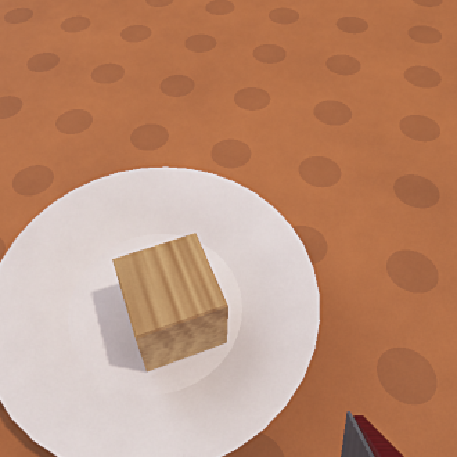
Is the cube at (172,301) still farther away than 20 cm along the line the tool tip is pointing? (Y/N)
N

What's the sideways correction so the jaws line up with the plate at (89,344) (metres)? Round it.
Roughly 0.03 m left for the plate at (89,344).

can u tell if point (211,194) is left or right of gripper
Should be right.

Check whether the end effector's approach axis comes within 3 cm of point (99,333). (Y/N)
N

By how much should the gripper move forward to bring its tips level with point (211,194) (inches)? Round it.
About 6 in along the axis.

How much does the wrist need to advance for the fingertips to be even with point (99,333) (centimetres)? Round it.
Looks like 11 cm.

